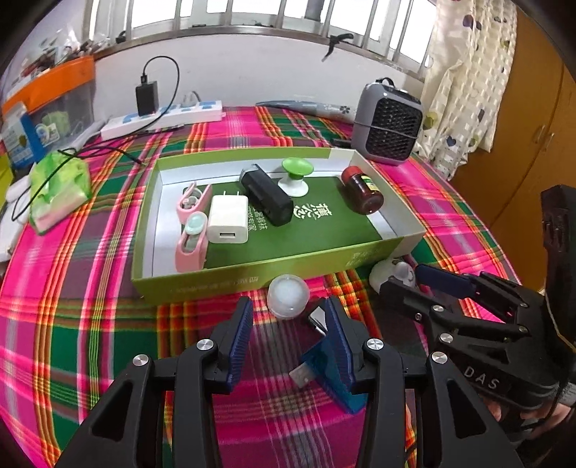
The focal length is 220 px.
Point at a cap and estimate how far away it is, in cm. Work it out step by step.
Position in the image: (288, 295)
Opposite edges: (281, 319), (294, 275)
Size in pixels = √((294 - 281)² + (319 - 275)²) = 46 px
Physical size ≈ 3.0 cm
Depth = focal length · physical size / size in pixels = 220 · 3.0 / 46 = 14.3 cm
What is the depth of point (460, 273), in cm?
20.1
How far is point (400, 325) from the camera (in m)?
0.153
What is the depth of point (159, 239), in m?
0.168
